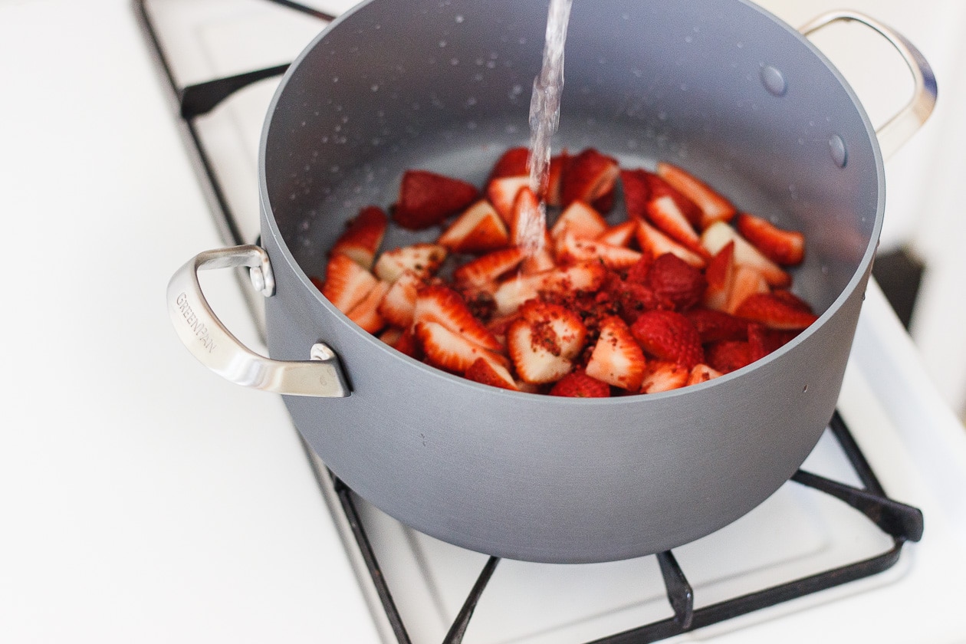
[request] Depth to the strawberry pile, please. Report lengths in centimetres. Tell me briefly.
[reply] About 60.5 cm.
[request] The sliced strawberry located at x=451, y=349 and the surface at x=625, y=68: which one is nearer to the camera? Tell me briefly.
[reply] Going with the sliced strawberry located at x=451, y=349.
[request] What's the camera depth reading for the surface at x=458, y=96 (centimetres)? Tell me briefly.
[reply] Depth: 65.0 cm.
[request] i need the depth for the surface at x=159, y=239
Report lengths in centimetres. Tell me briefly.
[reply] Roughly 58.0 cm from the viewpoint.
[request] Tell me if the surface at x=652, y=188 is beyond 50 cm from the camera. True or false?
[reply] true
